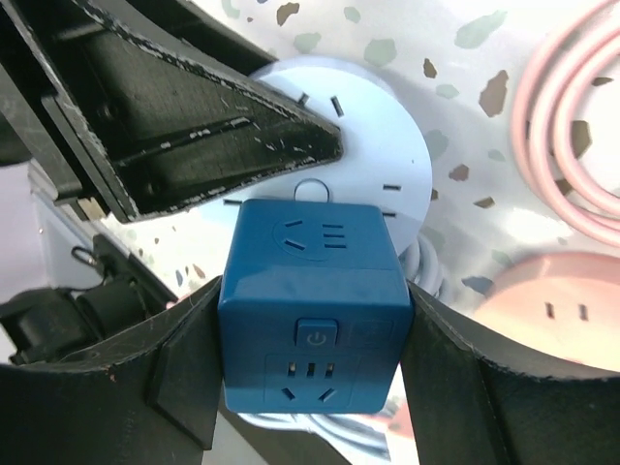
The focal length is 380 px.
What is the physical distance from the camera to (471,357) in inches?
2.91

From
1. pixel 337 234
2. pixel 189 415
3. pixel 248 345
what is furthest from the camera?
pixel 337 234

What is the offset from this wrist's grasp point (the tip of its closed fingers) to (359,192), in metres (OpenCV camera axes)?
(0.019, -0.037, 0.008)

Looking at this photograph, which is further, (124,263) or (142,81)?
(124,263)

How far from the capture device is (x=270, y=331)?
0.374 feet

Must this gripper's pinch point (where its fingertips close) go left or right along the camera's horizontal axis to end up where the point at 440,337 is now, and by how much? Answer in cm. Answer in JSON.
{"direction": "right", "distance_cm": 3.1}

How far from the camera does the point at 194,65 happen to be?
4.63 inches

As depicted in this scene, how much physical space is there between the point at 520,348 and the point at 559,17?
0.502 feet

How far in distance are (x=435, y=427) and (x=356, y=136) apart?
0.332ft

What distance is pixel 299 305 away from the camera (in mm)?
110

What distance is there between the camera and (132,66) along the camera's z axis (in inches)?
4.71

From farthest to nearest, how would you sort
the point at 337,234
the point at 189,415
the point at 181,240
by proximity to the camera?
the point at 181,240 → the point at 337,234 → the point at 189,415

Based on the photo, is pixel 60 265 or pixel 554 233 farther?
pixel 60 265

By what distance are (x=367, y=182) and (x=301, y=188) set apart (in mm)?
27

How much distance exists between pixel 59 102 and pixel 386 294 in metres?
0.114

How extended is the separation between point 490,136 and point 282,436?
35.5 centimetres

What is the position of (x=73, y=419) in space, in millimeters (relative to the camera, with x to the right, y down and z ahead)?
(-36, 27, 55)

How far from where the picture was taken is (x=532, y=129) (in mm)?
168

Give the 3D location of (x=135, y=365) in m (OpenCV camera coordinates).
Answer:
(-0.033, 0.023, 0.068)

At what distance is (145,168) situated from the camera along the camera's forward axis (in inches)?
5.46

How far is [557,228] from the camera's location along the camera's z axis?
0.612ft

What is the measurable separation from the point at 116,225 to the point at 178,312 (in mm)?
428

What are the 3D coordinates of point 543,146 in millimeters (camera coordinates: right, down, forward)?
(100, -41, 167)

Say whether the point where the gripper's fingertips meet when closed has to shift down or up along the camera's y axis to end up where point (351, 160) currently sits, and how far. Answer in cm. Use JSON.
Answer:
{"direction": "up", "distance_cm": 4.9}

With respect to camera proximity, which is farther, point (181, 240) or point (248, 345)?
point (181, 240)

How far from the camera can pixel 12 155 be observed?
146mm

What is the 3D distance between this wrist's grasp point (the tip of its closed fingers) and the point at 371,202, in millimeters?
42
